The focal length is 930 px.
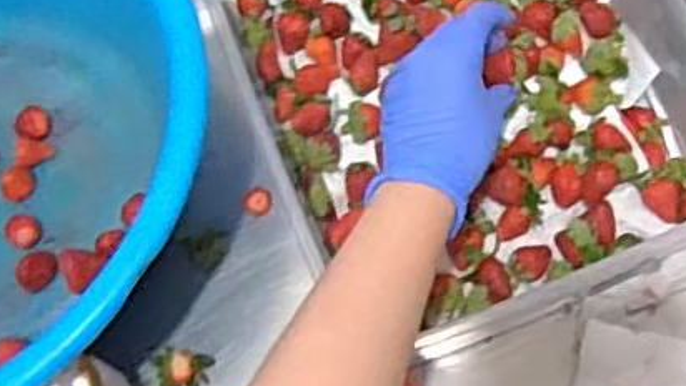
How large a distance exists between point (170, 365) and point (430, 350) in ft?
0.59

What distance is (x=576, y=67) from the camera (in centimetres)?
66.8

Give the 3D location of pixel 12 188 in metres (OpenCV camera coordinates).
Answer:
(-0.236, -0.003, 0.695)

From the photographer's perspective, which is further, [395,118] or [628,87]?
[628,87]

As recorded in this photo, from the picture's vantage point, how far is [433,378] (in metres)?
0.63

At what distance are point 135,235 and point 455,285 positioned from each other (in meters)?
0.21

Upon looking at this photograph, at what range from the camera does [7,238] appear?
69.4 centimetres

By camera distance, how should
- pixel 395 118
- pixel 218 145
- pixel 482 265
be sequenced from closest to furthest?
pixel 395 118, pixel 482 265, pixel 218 145

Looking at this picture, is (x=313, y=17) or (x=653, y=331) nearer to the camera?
(x=653, y=331)

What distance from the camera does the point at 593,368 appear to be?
605mm

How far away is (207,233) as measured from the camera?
2.222ft

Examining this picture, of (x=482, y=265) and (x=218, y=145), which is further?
(x=218, y=145)

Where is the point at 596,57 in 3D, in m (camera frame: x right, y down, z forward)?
(0.182, -0.097, 0.650)

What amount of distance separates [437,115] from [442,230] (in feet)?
0.21

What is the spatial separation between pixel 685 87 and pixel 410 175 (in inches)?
9.47

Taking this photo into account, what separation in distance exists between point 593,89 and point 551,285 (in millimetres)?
144

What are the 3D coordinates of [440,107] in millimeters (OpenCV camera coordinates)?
(55, -48, 517)

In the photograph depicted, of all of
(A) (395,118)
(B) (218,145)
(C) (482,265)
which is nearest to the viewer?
(A) (395,118)

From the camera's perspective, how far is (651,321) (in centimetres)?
61.7

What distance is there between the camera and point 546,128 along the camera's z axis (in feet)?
2.08

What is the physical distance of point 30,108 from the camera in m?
0.72

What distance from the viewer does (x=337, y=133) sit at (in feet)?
2.17

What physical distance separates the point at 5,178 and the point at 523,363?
39.1 cm
